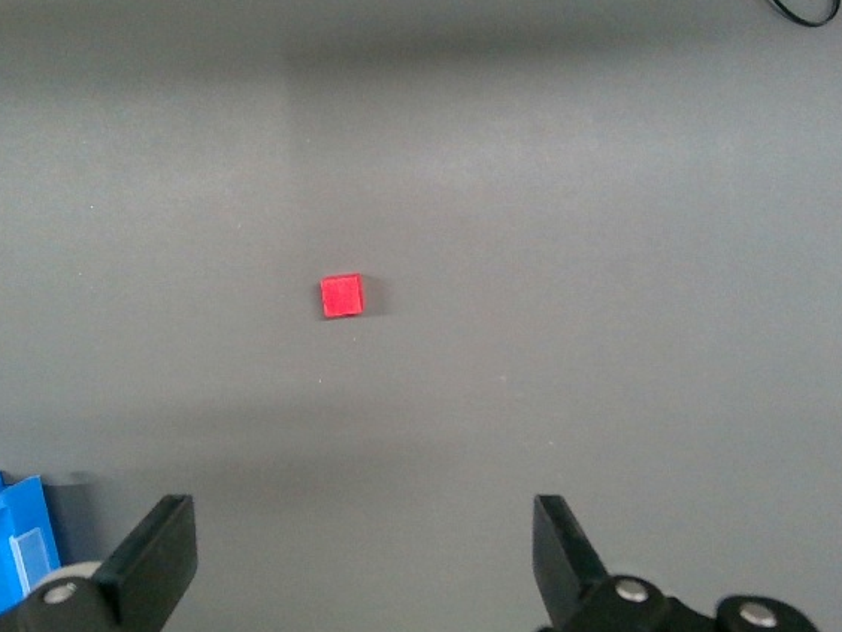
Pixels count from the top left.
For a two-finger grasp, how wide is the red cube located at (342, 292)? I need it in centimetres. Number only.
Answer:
4.1
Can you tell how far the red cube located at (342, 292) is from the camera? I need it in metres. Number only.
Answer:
0.583
